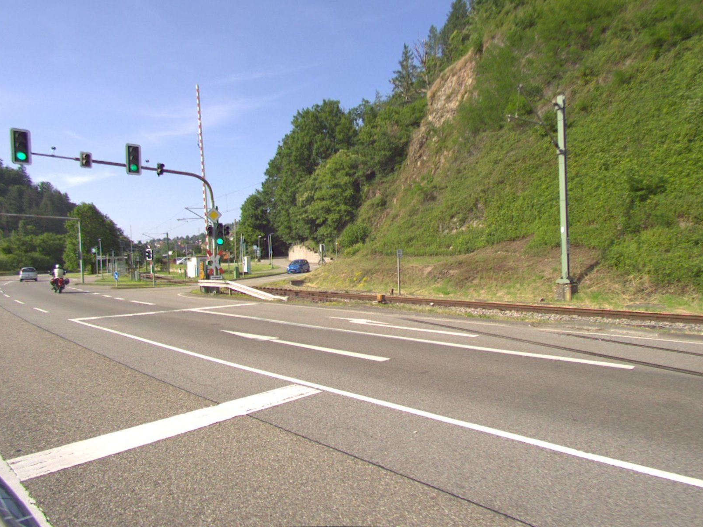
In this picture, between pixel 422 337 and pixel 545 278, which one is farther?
pixel 545 278

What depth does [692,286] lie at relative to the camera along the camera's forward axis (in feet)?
48.0

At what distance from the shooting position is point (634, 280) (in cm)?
1617

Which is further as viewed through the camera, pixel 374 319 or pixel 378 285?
pixel 378 285

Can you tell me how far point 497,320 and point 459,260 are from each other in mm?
12612

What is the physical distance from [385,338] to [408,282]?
1576 cm

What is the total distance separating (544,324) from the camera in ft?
41.2

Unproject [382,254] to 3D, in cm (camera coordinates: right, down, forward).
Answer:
(221, -68, 3205)

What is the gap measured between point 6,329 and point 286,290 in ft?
69.3

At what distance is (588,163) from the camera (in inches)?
934

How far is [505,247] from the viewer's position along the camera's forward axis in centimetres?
2413

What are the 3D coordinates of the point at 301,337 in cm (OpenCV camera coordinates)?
(-119, 171, 1033)

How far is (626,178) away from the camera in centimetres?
1917

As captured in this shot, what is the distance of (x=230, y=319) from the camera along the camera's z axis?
14.4 meters

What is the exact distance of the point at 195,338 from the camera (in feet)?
33.9

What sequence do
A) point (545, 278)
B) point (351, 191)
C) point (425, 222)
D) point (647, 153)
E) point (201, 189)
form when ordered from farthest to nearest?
point (351, 191) > point (425, 222) > point (201, 189) > point (647, 153) > point (545, 278)

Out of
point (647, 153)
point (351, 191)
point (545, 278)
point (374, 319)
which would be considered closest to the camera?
point (374, 319)

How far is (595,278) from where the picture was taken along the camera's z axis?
1745 cm

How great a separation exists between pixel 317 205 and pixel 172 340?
64.4 meters

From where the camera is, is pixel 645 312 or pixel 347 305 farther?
pixel 347 305

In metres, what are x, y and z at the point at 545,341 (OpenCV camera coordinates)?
(4.04, 1.58, 9.29)

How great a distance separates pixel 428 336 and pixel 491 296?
415 inches

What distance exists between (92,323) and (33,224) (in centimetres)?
3086
